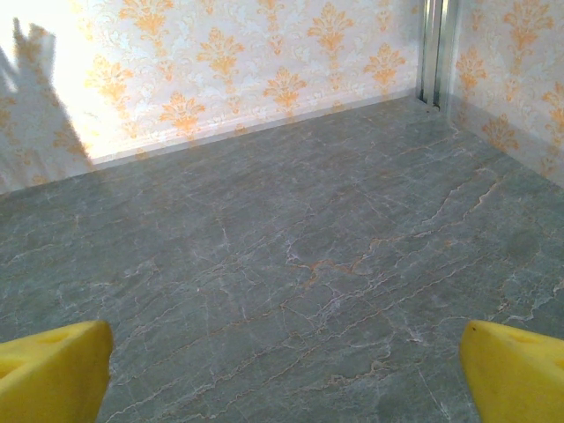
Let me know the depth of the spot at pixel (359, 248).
0.256 m
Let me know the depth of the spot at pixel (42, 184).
0.440 m
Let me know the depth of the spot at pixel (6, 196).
0.429 m
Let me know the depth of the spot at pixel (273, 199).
0.326 m
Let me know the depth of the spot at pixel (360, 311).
0.213 m
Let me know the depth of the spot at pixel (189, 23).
0.406 m
